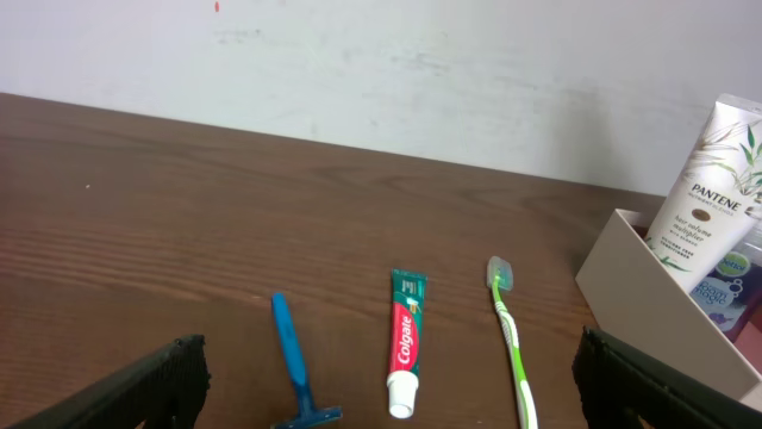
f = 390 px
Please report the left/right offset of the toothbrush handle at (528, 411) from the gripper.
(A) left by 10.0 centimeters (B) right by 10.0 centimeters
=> B
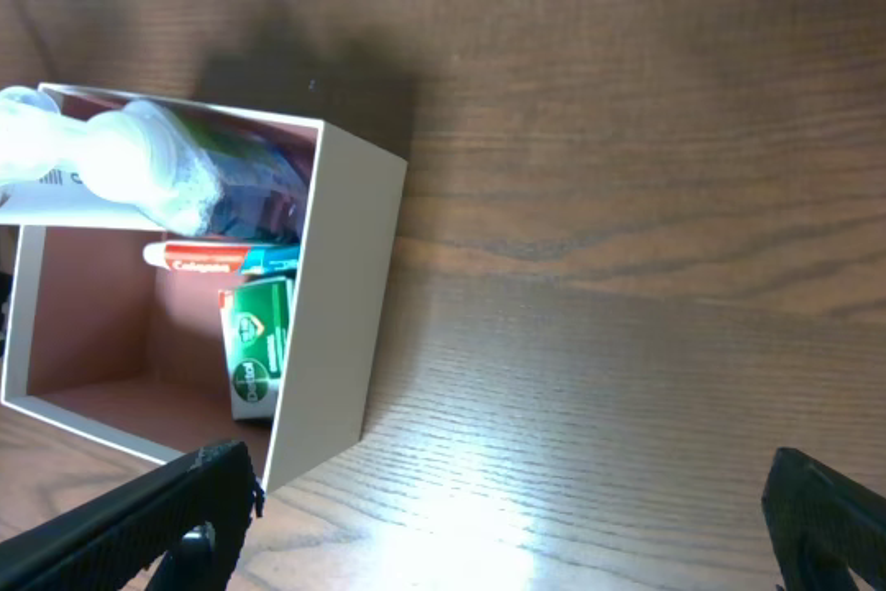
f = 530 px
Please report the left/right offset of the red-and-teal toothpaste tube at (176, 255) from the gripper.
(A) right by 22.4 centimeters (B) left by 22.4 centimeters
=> B
